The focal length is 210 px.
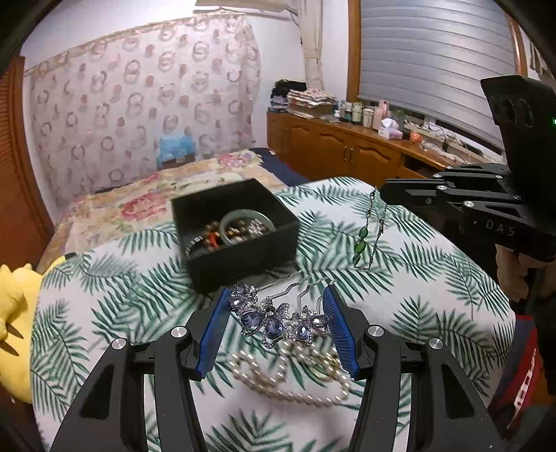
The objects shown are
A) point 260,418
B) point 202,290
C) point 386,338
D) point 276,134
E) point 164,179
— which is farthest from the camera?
point 276,134

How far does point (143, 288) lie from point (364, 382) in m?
0.257

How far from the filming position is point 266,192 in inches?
11.26

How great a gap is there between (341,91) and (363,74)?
0.289 meters

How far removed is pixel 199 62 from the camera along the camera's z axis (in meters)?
1.346

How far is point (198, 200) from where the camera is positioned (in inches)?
11.05

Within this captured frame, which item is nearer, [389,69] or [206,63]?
[389,69]

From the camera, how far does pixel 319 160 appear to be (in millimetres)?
1629

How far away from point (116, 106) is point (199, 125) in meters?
0.845

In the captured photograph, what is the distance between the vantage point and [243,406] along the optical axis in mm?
131

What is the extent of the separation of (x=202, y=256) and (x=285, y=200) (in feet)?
0.721

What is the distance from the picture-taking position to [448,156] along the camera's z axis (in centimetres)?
96.8

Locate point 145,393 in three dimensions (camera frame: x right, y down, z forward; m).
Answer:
(-0.118, 0.140, 0.124)

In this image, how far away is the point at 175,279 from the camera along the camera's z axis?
0.231m

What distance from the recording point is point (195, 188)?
103.6 centimetres

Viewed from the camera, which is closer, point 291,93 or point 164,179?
point 164,179

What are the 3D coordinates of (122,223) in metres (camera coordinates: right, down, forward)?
(-0.718, -0.063, 0.799)

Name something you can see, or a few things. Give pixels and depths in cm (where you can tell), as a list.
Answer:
- blue crystal hair comb [274, 318]: 11.5 cm
- leaf-print cloth [417, 296]: 21.6 cm
- green-stone chain necklace [360, 247]
- jade bangle [248, 224]
